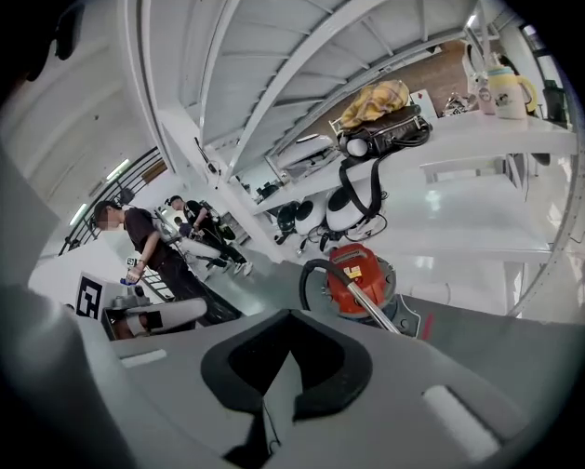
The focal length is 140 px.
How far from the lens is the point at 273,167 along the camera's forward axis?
1632mm

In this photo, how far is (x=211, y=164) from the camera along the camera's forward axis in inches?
48.63

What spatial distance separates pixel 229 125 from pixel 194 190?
353.2 cm

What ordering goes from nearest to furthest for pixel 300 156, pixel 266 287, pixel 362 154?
pixel 362 154 < pixel 300 156 < pixel 266 287

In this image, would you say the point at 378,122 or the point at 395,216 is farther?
the point at 395,216

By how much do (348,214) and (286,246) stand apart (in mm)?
733

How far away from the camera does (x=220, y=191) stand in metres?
1.356

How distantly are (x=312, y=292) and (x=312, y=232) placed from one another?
1.638 ft

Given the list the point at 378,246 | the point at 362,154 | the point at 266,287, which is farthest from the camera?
the point at 266,287

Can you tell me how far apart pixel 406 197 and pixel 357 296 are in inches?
28.75

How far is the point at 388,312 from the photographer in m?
0.523

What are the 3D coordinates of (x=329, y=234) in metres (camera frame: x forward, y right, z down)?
(0.916, 0.247, -0.003)

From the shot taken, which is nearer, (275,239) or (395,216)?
(395,216)

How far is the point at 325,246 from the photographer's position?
0.908 meters

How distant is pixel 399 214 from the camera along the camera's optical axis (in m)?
0.666

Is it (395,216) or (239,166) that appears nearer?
(395,216)

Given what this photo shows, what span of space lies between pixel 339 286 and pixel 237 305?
1592 millimetres

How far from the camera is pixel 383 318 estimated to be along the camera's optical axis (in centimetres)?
34.2

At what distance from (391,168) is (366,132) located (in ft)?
0.434

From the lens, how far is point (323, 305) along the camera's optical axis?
0.930 m

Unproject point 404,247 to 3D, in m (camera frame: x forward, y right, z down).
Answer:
(0.520, 0.488, 0.052)

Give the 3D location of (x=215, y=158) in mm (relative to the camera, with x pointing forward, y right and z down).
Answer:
(1255, -800, -795)

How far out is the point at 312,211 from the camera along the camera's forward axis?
1013 mm
